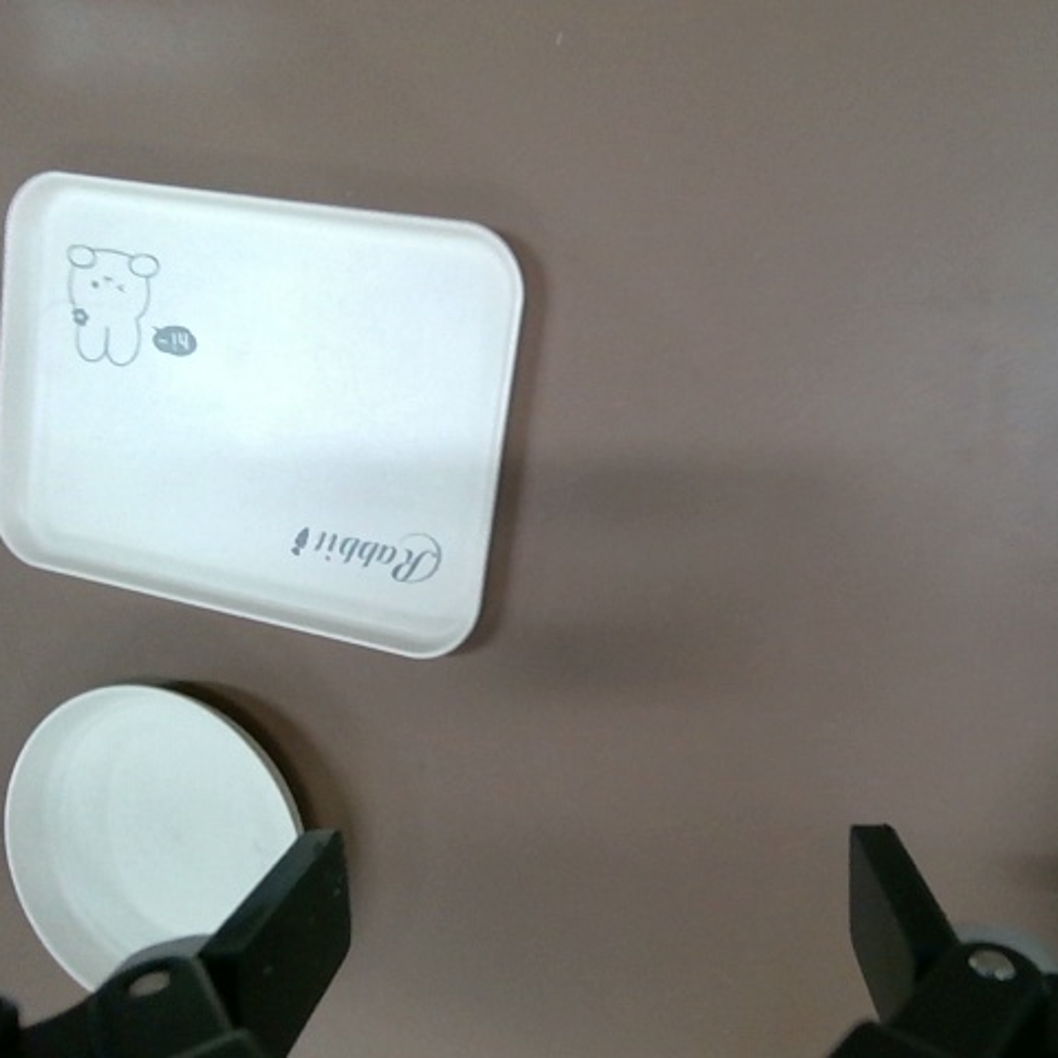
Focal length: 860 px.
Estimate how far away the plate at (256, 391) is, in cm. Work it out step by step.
Real size ≈ 22.0 cm
Edge pixels: (223, 608), (272, 201)
Apparent size = √((272 − 223)² + (608 − 201)²) = 410 px
Distance from the camera = focal length × real size / apparent size = 860 × 22.0 / 410 = 46.1 cm
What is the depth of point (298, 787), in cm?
47.7
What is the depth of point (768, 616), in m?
0.408
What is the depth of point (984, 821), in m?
0.395
